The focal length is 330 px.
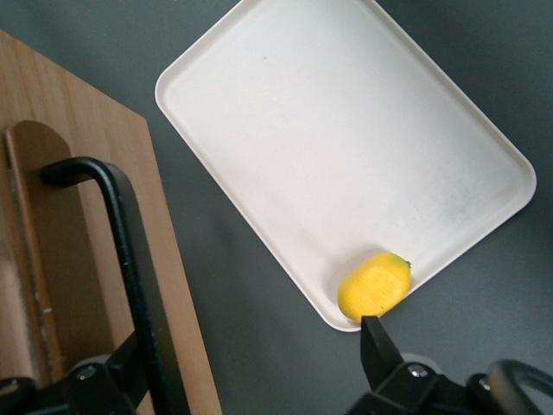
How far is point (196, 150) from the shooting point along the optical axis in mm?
403

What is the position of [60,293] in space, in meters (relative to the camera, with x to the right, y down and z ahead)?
(-0.087, 0.034, 0.130)

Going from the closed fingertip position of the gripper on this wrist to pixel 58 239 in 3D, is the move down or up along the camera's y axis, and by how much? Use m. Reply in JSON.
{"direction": "up", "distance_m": 0.040}

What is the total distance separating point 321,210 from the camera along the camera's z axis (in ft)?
1.24

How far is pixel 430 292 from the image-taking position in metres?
0.36

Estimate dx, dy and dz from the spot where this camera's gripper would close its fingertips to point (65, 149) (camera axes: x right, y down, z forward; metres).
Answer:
(-0.097, -0.083, 0.009)

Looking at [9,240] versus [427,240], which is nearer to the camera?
[9,240]

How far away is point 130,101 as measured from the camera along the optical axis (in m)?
0.43

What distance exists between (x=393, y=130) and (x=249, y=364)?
315 mm

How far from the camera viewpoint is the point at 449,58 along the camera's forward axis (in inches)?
14.22

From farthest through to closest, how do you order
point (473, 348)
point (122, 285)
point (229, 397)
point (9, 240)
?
point (229, 397) → point (473, 348) → point (122, 285) → point (9, 240)

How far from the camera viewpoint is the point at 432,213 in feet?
1.18

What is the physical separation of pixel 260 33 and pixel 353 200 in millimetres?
229

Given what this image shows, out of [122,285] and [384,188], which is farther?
[384,188]

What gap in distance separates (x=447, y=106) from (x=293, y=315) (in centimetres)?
28.7

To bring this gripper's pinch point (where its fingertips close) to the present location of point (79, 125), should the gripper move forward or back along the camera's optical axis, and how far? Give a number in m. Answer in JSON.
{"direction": "forward", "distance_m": 0.033}

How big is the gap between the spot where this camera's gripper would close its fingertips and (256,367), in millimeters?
268

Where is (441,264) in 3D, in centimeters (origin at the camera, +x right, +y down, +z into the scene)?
(16.9, 6.0, 35.0)

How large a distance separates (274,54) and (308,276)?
26.4 centimetres

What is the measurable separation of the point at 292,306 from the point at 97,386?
12.01 inches

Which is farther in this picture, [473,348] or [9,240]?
[473,348]

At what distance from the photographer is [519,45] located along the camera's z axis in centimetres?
35.0

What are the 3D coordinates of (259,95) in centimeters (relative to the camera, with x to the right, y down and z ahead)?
(-2.5, -13.4, 39.6)

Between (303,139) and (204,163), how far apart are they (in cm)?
12.2

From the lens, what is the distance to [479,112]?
346 mm

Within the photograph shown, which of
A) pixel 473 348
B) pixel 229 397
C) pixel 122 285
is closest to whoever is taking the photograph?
pixel 122 285

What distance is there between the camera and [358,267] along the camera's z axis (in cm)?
34.6
